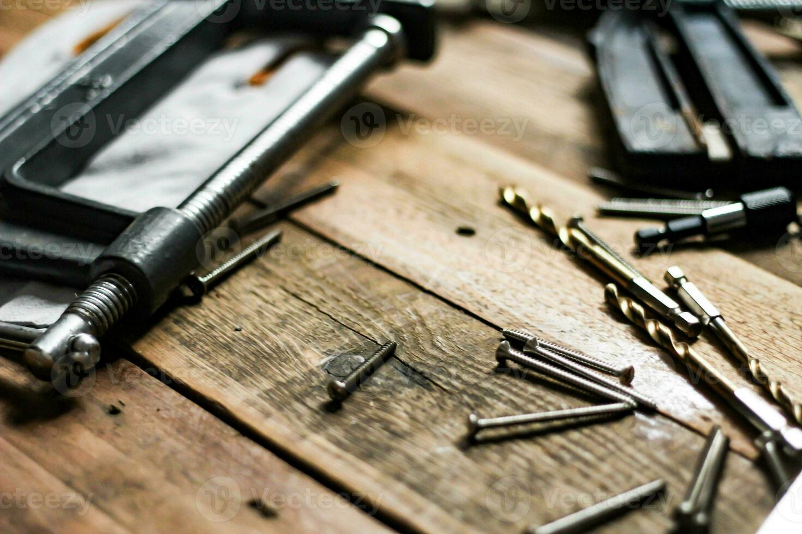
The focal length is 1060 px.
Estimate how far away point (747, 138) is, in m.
0.37
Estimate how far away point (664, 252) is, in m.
0.35
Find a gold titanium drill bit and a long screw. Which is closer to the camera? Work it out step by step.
Gold titanium drill bit: at (603, 259), depth ~ 34.6 cm
Long screw: at (544, 416), depth ~ 29.6 cm
Depths: 29.6 < 34.6
Closer to the camera: long screw
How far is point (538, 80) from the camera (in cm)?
45.5
